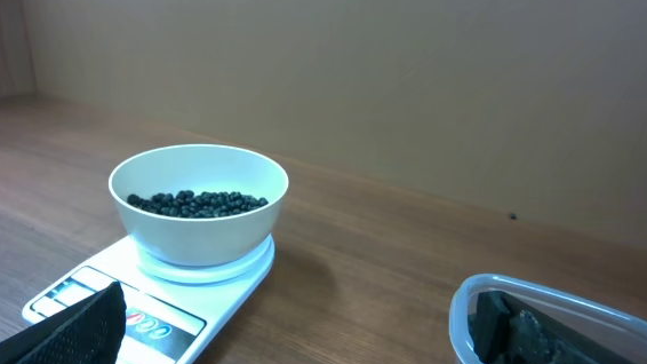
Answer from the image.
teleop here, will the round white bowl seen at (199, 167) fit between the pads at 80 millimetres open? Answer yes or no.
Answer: no
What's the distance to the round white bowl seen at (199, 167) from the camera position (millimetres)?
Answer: about 434 millimetres
